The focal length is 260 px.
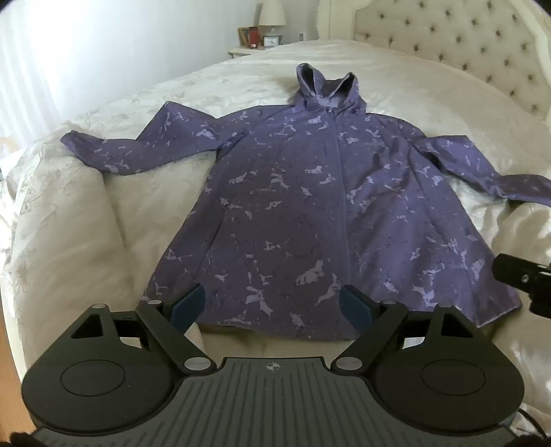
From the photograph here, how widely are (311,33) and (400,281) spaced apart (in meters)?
1.769

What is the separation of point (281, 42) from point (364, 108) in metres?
1.431

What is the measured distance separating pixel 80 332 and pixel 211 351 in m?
0.185

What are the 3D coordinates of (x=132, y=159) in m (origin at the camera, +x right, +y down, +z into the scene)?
(-0.264, -0.136, 0.413)

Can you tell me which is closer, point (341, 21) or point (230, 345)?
point (230, 345)

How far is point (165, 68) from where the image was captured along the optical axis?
1194mm

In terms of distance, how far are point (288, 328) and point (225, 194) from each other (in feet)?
0.670

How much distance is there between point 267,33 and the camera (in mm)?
1358

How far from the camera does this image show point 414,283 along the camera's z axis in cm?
25.8

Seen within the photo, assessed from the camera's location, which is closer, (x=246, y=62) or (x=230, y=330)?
(x=230, y=330)

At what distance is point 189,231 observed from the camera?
30.0 cm

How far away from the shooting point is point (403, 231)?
31.1 centimetres

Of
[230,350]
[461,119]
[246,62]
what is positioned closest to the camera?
[230,350]

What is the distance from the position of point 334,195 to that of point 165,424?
1.171 feet

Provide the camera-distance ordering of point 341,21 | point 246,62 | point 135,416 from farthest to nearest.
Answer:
1. point 341,21
2. point 246,62
3. point 135,416

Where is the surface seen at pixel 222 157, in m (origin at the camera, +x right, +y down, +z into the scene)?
(-0.087, -0.127, 0.417)

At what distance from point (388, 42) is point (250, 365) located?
1.604 metres

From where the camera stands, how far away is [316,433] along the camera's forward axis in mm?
39

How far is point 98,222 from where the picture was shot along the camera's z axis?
283 millimetres

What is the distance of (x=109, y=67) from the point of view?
0.932 meters

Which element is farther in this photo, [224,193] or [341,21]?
[341,21]

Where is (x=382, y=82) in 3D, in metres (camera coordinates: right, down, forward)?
(0.388, -0.532, 0.734)

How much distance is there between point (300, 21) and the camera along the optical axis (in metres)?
1.316
